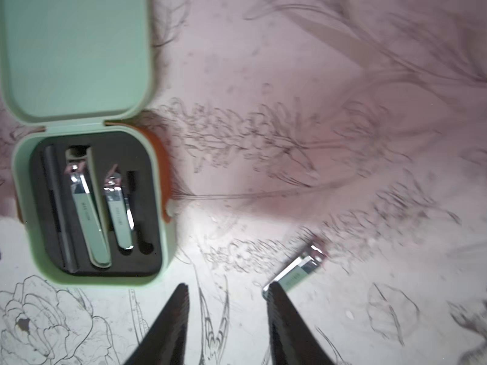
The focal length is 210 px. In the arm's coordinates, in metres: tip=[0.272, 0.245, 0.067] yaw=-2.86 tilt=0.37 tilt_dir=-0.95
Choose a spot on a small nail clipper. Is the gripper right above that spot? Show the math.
Small nail clipper: at (118, 202)
Spot straight below the gripper: (239, 241)
Gap right in the image ~ -0.083 m
Gap up in the image ~ 0.028 m
Image right, in the arm's axes = (cos(yaw), sin(yaw)) = (cos(-2.86), sin(-2.86)) = (-0.961, -0.278)
Image up, in the arm's axes = (-sin(yaw), cos(yaw)) = (0.278, -0.961)
Move = gap right * image right + gap up * image up = -0.083 * (-0.961, -0.278) + 0.028 * (0.278, -0.961) = (0.088, -0.004) m
New position = tip + move = (0.272, 0.245) + (0.088, -0.004) = (0.360, 0.241) m
Length of the move = sqrt(0.088**2 + (-0.004)**2) = 0.088 m
Lined up (within 0.02 m)? 0.088 >= 0.02, so no
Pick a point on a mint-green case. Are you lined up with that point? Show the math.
Mint-green case: at (75, 47)
Spot straight below the gripper: (239, 241)
Gap right in the image ~ -0.115 m
Gap up in the image ~ 0.128 m
Image right, in the arm's axes = (cos(yaw), sin(yaw)) = (cos(-2.86), sin(-2.86)) = (-0.961, -0.278)
Image up, in the arm's axes = (-sin(yaw), cos(yaw)) = (0.278, -0.961)
Move = gap right * image right + gap up * image up = -0.115 * (-0.961, -0.278) + 0.128 * (0.278, -0.961) = (0.146, -0.091) m
New position = tip + move = (0.272, 0.245) + (0.146, -0.091) = (0.418, 0.154) m
Length of the move = sqrt(0.146**2 + (-0.091)**2) = 0.172 m
Lined up (within 0.02 m)? 0.172 >= 0.02, so no
